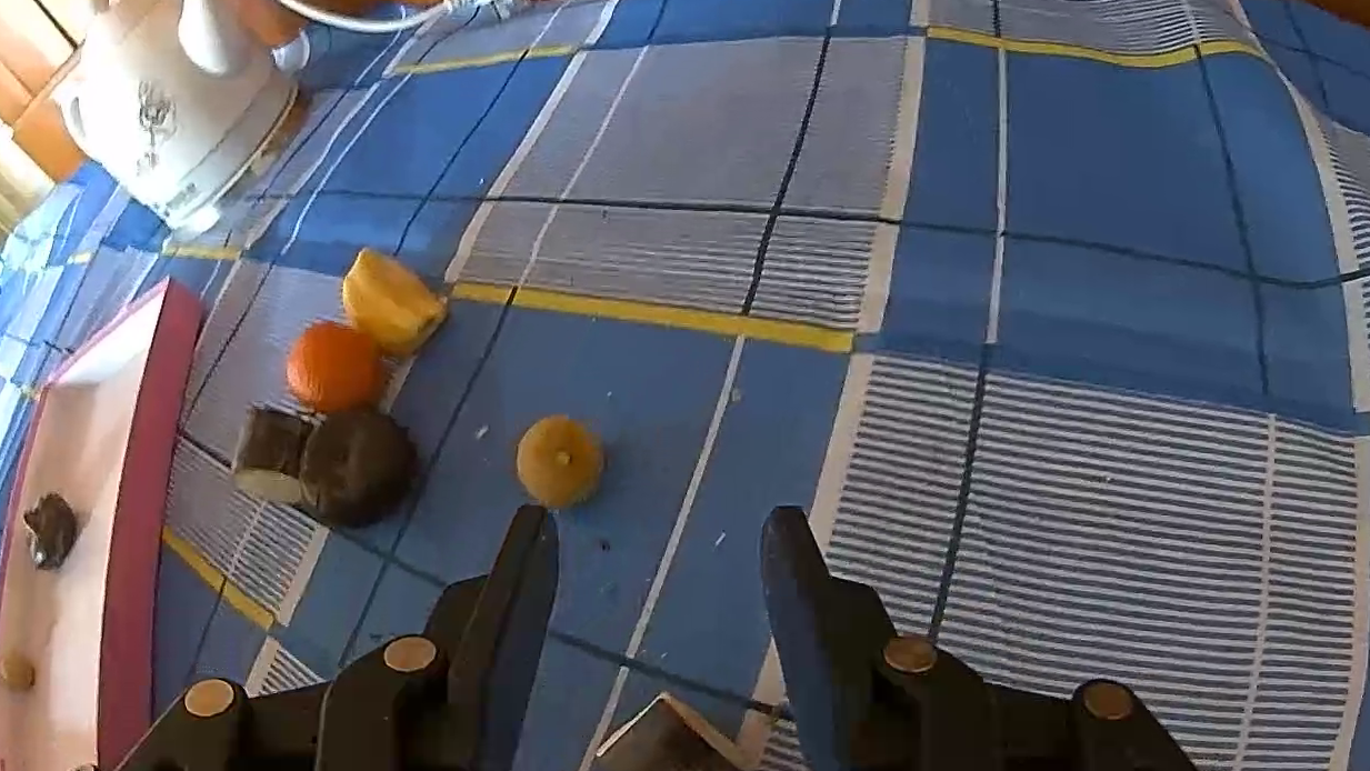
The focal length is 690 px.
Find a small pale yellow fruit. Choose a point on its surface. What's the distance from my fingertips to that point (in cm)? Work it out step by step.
Where the fingertips would meet: pixel (664, 530), depth ≈ 12.9 cm
Small pale yellow fruit: pixel (558, 450), depth ≈ 19.4 cm
Ahead = object depth − fingertip depth = 19.4 − 12.9 = 6.5 cm
Right of the fingertips ≈ -3.0 cm
Down from the fingertips ≈ -0.5 cm
Total distance = √(ahead² + right² + down²) = √(6.5² + (-3.0)² + (-0.5)²) = 7.2 cm
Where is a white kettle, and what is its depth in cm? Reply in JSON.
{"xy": [175, 124], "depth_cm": 35.0}
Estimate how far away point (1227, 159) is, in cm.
17.8
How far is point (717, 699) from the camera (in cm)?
16.0
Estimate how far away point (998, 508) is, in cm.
16.1
